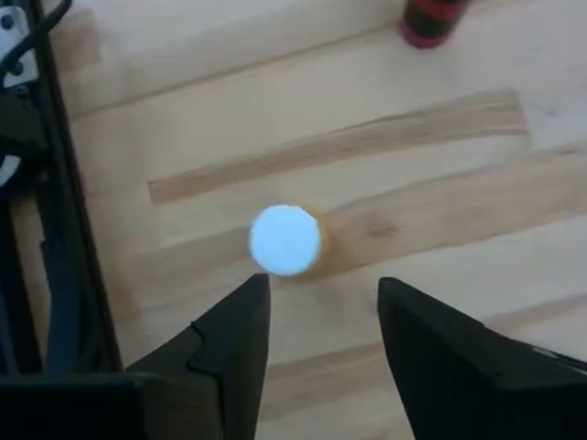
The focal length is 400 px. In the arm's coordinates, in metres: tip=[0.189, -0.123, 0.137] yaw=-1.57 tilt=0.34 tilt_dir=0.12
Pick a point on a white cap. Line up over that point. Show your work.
White cap: at (287, 239)
Going straight down, the gripper lands at: (319, 270)
Error right in the image ≈ -0.012 m
Error up in the image ≈ 0.011 m
Image right, in the arm's axes = (cos(yaw), sin(yaw)) = (cos(-1.57), sin(-1.57)) = (0.001, -1.000)
Image up, in the arm's axes = (-sin(yaw), cos(yaw)) = (1.000, 0.001)
Move = error right × image right + error up × image up = -0.012 × (0.001, -1.000) + 0.011 × (1.000, 0.001) = (0.011, 0.012) m
Target = tip + move = (0.189, -0.123) + (0.011, 0.012) = (0.200, -0.111) m
Length of the move = √(0.011² + 0.012²) = 0.016 m
Lined up to begin with (within 0.02 m)? 0.016 < 0.02, so yes
